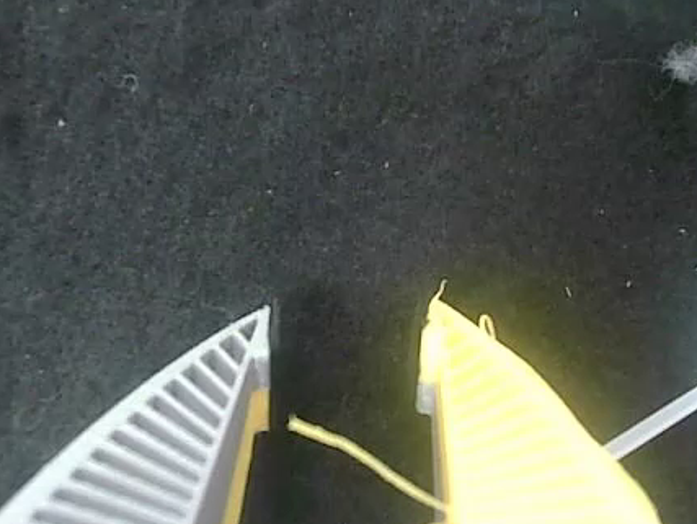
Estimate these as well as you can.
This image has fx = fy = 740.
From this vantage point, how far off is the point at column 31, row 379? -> 13.2 centimeters
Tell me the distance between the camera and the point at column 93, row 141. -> 13.6 centimeters
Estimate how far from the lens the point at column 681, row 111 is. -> 14.8 centimeters
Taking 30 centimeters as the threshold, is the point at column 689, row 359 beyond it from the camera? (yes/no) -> No
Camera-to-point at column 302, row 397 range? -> 13.5 centimeters
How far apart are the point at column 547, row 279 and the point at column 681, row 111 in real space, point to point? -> 4.5 centimeters
